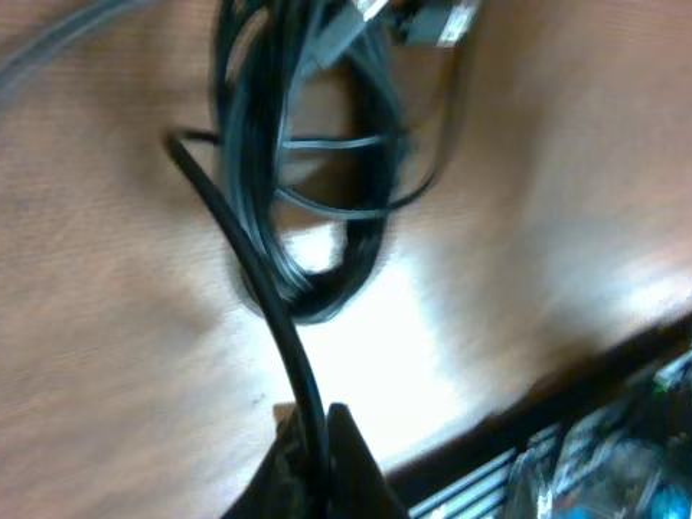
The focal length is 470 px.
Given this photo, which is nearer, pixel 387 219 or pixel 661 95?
pixel 387 219

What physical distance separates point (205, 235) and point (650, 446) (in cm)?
37.1

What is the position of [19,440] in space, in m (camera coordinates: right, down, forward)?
(-0.102, 0.057, 0.141)

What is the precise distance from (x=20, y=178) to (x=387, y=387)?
175mm

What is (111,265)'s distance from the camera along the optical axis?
0.138m

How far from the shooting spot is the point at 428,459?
0.277m

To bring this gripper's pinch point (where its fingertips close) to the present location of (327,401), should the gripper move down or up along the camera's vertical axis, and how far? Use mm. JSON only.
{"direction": "down", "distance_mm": 30}

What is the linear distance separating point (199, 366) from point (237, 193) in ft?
0.219

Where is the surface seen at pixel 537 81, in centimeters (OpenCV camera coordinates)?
(8.5, -7.9, 21.1)

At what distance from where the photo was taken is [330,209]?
0.168 m

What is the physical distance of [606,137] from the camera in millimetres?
256

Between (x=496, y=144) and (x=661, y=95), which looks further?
(x=661, y=95)

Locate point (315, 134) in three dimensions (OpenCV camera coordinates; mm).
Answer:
(-11, -42, 160)

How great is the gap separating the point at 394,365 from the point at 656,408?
0.250 m

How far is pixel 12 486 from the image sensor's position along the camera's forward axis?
0.145m

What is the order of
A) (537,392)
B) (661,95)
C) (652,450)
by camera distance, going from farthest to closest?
(652,450)
(537,392)
(661,95)

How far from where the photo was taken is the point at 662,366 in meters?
0.371

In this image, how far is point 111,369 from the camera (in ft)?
0.490

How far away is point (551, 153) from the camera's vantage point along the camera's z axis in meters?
0.235

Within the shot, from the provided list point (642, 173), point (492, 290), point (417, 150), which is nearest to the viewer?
point (417, 150)

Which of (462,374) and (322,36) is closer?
(322,36)

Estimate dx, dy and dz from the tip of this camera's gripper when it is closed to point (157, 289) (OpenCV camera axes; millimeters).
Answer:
(-56, -24, 53)

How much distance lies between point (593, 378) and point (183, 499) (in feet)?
1.033

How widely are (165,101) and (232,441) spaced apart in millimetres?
133

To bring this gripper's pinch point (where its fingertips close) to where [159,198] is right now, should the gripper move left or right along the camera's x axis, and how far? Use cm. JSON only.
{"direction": "left", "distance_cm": 5.2}

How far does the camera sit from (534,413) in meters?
0.330

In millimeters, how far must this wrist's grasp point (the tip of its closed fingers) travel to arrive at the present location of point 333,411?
10
